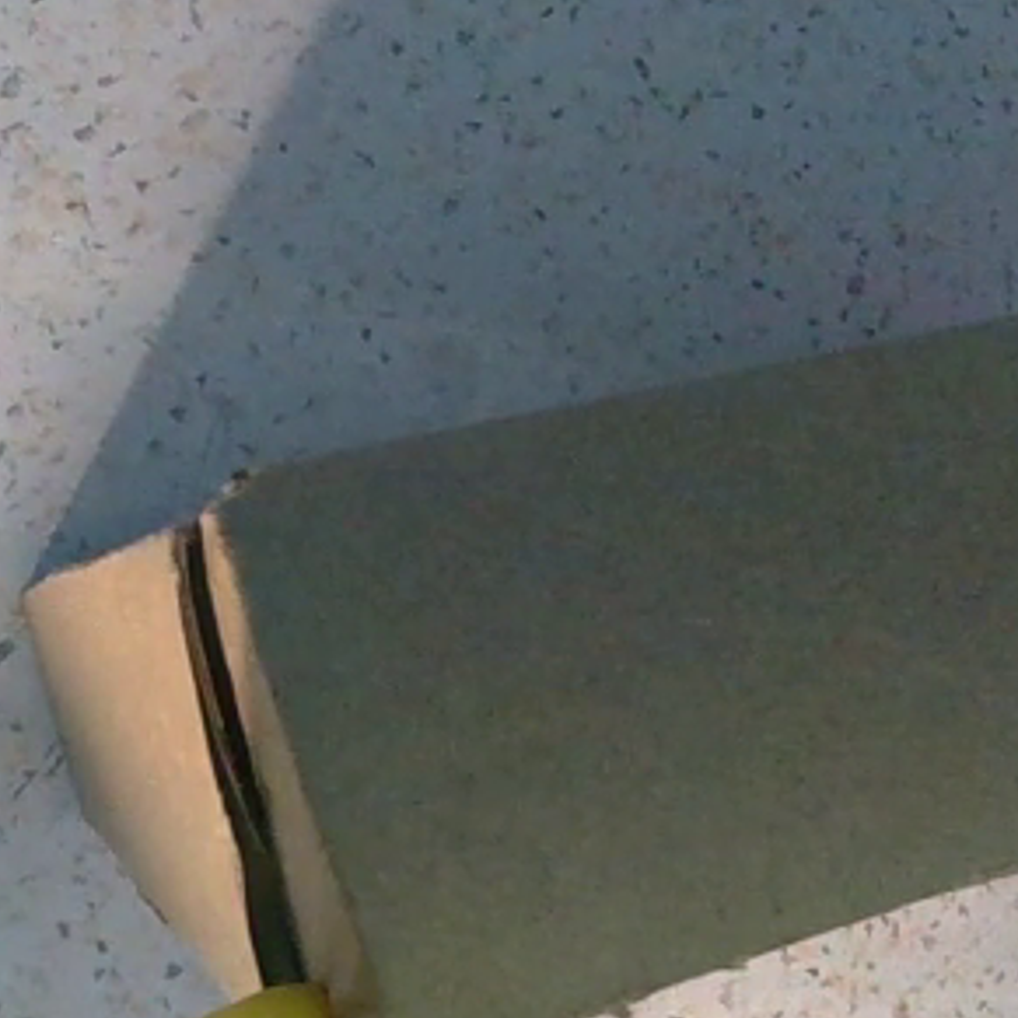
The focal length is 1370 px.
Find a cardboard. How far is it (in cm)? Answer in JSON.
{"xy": [512, 725], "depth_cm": 8.6}
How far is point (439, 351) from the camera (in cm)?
24.5
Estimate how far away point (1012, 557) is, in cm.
9.8
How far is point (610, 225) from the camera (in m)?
0.254
